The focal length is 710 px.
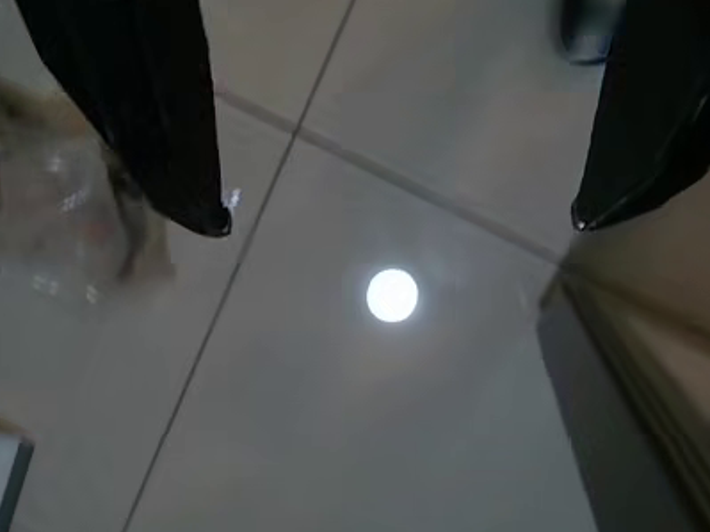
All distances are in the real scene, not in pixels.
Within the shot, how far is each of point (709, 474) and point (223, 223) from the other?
0.770ft

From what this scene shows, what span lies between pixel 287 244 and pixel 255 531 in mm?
333

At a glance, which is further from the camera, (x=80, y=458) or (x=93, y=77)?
(x=80, y=458)

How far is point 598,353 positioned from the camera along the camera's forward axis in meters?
0.422

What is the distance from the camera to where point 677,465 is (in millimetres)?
276

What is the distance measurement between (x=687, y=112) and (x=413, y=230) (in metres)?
0.611

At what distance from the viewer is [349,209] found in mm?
694

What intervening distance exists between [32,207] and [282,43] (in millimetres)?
269

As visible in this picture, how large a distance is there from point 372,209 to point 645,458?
0.434 m

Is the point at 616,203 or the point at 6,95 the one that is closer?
the point at 616,203

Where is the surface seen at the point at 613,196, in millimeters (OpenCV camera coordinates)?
(38, -10, 106)

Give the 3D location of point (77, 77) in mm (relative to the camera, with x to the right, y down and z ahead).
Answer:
(-30, -20, 76)

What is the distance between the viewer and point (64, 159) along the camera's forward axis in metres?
0.607

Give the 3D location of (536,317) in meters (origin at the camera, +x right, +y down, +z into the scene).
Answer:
(0.177, 0.051, 0.692)

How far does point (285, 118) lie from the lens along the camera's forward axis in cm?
68.1

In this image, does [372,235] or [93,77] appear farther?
[372,235]

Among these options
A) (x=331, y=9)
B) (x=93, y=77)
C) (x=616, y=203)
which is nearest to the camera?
(x=93, y=77)

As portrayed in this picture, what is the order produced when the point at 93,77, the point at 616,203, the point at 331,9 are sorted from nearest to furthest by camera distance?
the point at 93,77 → the point at 616,203 → the point at 331,9

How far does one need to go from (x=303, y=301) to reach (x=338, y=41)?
25.2 centimetres

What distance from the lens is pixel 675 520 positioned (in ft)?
0.816

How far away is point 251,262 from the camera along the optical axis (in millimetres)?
715

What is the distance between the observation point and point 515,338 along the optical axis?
0.699 meters

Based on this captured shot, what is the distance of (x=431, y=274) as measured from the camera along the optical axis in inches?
27.47
